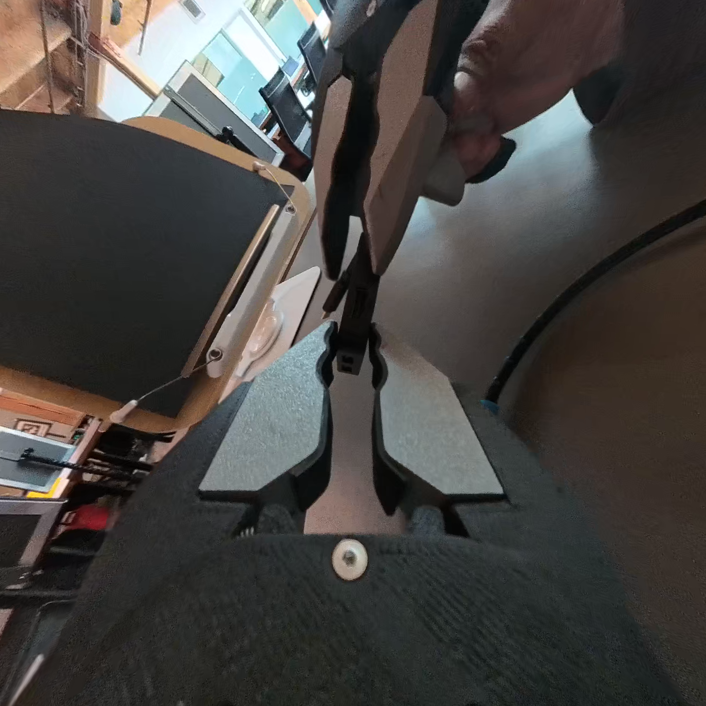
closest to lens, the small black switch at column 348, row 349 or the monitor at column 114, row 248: The small black switch
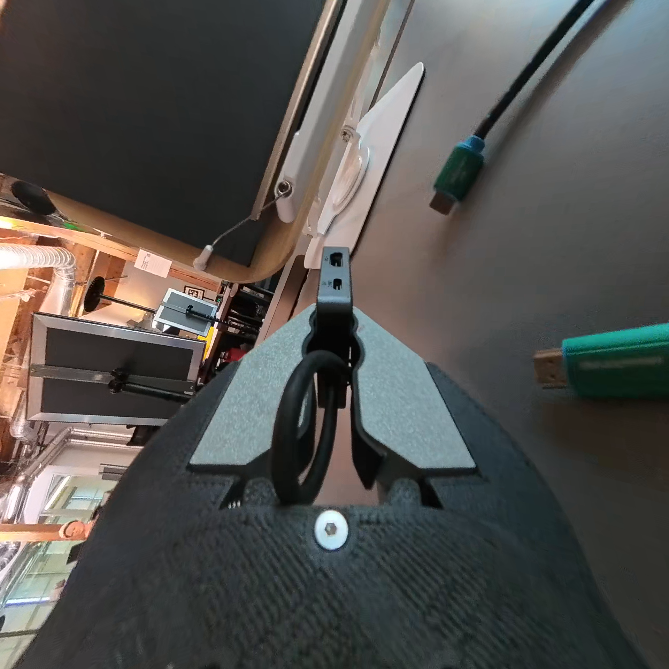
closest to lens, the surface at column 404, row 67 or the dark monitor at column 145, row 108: The dark monitor at column 145, row 108
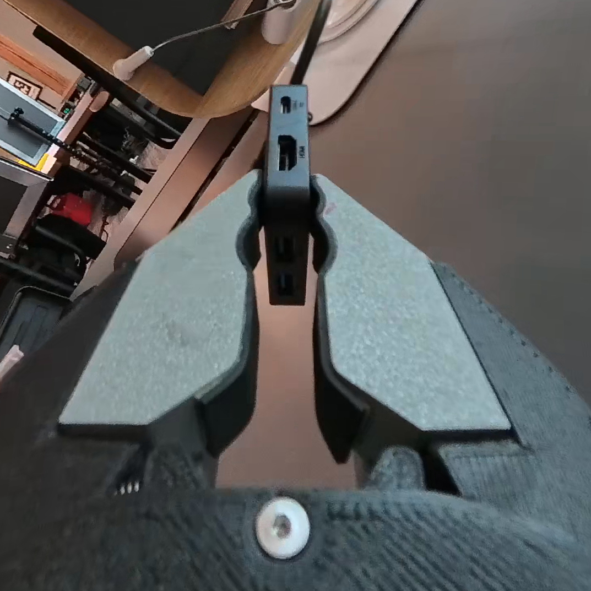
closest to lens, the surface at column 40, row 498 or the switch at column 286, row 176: The surface at column 40, row 498
